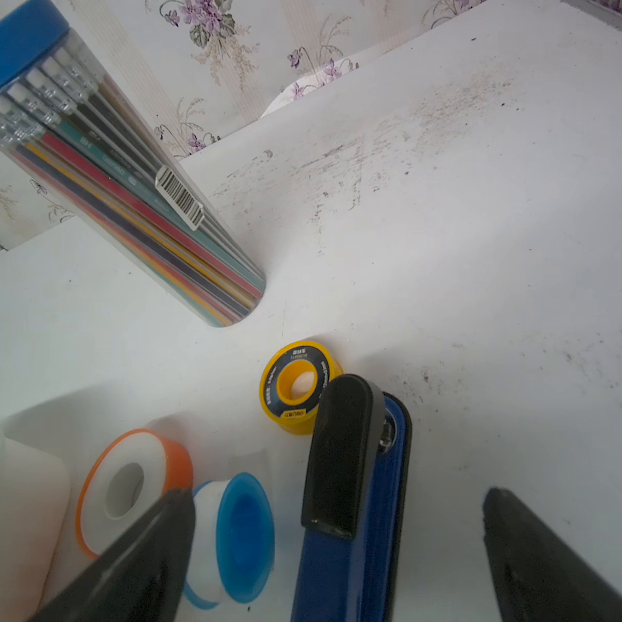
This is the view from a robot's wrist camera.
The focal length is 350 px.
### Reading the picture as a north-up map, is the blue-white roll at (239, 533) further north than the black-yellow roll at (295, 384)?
No.

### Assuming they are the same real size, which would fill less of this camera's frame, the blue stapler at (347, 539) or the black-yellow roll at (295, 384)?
The black-yellow roll.

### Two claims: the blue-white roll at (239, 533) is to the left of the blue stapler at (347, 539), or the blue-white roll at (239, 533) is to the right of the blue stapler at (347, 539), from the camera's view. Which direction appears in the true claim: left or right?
Left.

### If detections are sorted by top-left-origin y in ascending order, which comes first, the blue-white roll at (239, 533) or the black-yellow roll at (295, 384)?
The black-yellow roll.

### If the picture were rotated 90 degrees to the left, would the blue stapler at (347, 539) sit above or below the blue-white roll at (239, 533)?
Above.

